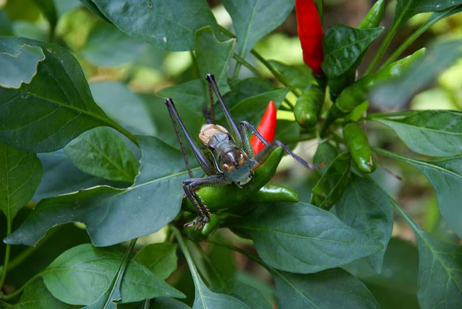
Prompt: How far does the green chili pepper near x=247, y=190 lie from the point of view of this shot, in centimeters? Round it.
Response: Roughly 22cm.

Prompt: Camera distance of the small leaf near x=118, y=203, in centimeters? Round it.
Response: I'd say 23cm.

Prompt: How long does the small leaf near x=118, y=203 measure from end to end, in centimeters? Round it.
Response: 7cm or so.

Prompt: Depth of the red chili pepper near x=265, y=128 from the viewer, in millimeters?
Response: Estimated at 238mm.

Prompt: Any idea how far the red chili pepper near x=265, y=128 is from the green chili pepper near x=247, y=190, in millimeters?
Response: Somewhere around 28mm.

